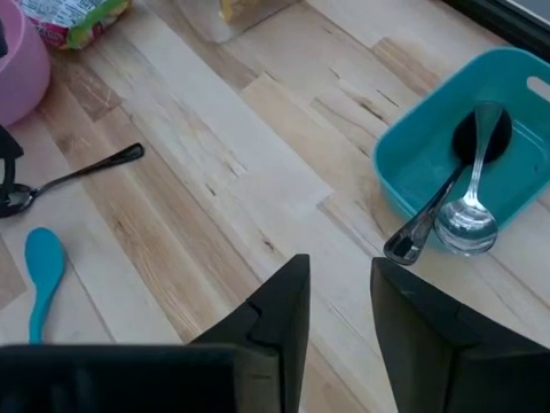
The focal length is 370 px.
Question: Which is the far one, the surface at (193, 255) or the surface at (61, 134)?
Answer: surface at (61, 134)

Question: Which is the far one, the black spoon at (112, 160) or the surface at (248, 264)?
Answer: black spoon at (112, 160)

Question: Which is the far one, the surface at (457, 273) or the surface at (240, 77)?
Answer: surface at (240, 77)

